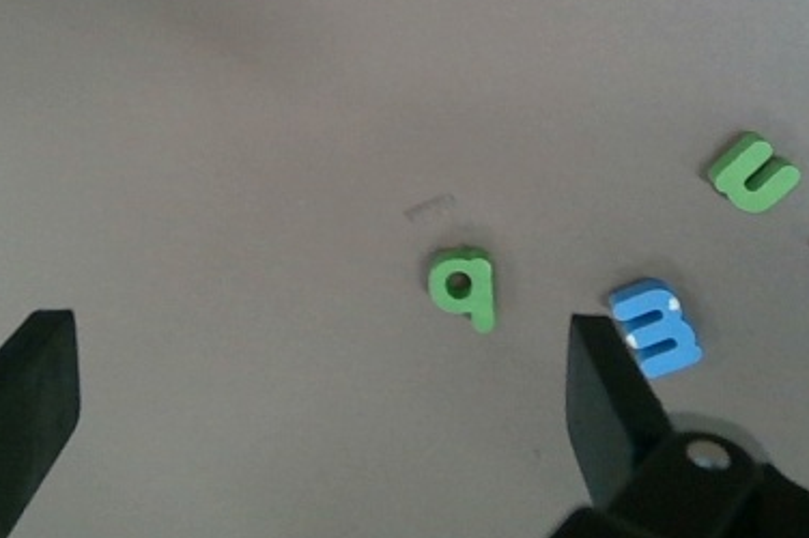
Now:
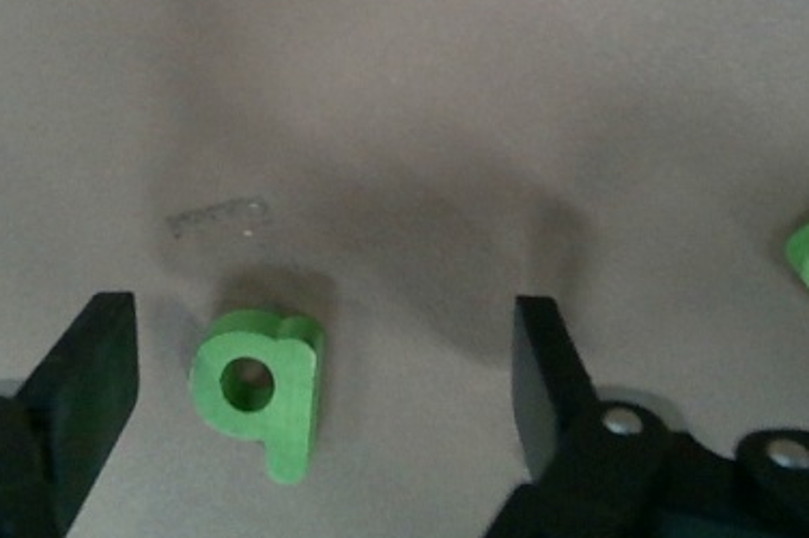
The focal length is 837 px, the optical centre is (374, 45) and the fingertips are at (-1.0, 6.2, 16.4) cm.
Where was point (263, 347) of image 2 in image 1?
[464, 265]
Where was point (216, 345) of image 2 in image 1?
[441, 268]
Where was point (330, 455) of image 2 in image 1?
[504, 315]
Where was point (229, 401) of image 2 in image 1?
[450, 295]
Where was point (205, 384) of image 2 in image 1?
[437, 288]
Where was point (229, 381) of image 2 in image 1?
[449, 285]
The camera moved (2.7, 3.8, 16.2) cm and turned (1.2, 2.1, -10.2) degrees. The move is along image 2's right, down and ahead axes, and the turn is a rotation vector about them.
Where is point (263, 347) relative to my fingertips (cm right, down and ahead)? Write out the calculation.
Match in image 1: (464, 265)
Lens distortion: small
Corrected for the turn = (464, 265) rotated by (-1.2, -2.1, 10.2) degrees = (392, 293)
Parallax in x = 392 - 263 = 129 px
Pixels from centre = 392 - 374 = 18 px
Depth = (focal length * move right - pixels from centre * move ahead) / parallax = (837 * 2.7 - 18 * 16.2) / 129 = (2259.9 - 291.6) / 129 = 1968.3 / 129 = 15.3 cm
Right of the camera = (x - centre x) * depth / focal length = (263 - 374) * 15.3 / 837 = -2.0 cm
Down from the camera = (y - centre y) * depth / focal length = (347 - 45) * 15.3 / 837 = 5.5 cm
Offset = (right, down, depth) - fingertips = (-2.0, 5.5, 15.3) - (-1.0, 6.2, 16.4) = (-1.0, -0.7, -1.1) cm
Between the fingers? yes
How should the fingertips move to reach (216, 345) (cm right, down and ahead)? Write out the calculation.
Match in image 1: (441, 268)
Lens distortion: small
Corrected for the turn = (441, 268) rotated by (-1.2, -2.1, 10.2) degrees = (368, 292)
Parallax in x = 368 - 216 = 152 px
Pixels from centre = 368 - 374 = -6 px
Depth = (focal length * move right - pixels from centre * move ahead) / parallax = (837 * 2.7 - (-6) * 16.2) / 152 = (2259.9 - (-97.2)) / 152 = 2357.1 / 152 = 15.5 cm
Right of the camera = (x - centre x) * depth / focal length = (216 - 374) * 15.5 / 837 = -2.9 cm
Down from the camera = (y - centre y) * depth / focal length = (345 - 45) * 15.5 / 837 = 5.6 cm
Offset = (right, down, depth) - fingertips = (-2.9, 5.6, 15.5) - (-1.0, 6.2, 16.4) = (-1.9, -0.6, -0.9) cm
Between the fingers? yes
